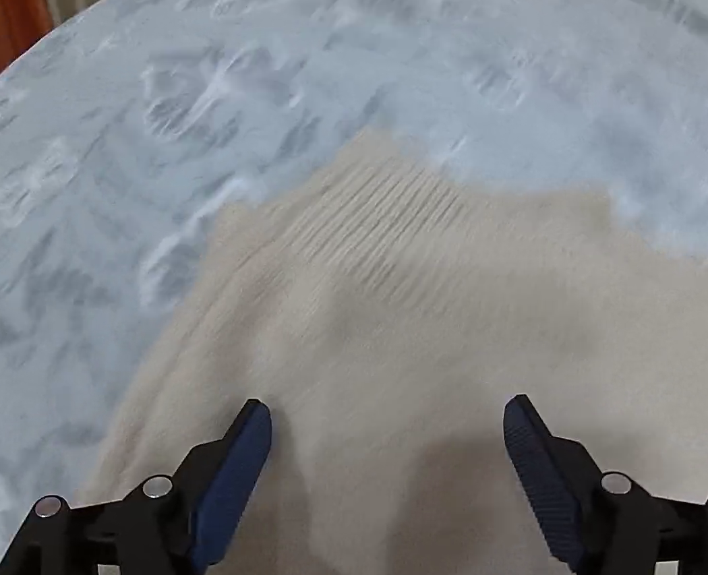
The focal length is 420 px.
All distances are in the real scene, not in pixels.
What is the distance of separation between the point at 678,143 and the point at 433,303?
339 millimetres

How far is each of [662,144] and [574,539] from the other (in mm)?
372

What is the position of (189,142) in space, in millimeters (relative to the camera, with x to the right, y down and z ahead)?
(-98, -85, 222)

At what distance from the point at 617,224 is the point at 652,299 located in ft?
0.17

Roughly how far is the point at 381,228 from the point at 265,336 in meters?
0.07

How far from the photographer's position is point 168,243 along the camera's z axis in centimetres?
18.3

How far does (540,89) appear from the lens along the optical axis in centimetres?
29.8

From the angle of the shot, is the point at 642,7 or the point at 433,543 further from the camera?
the point at 642,7

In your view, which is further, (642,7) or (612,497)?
(642,7)

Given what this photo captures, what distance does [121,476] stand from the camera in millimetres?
125

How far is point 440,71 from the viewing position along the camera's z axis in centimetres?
29.1

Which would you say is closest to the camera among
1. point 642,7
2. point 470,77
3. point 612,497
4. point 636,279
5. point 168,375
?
point 612,497

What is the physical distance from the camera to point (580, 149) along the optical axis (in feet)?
0.84

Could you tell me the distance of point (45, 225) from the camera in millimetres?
184

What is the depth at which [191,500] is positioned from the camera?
7.2 cm

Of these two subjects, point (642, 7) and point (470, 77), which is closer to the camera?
point (470, 77)

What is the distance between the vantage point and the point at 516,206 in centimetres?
19.6

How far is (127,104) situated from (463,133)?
0.23 m

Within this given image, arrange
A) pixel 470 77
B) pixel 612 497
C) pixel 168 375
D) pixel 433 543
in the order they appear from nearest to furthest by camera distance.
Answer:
pixel 612 497 → pixel 433 543 → pixel 168 375 → pixel 470 77

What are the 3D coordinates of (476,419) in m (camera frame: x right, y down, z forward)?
(0.045, 0.049, 0.144)

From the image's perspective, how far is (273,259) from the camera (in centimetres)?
17.4

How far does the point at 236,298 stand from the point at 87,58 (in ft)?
1.08

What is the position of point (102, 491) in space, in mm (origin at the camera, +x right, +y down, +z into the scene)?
(-96, 75, 122)
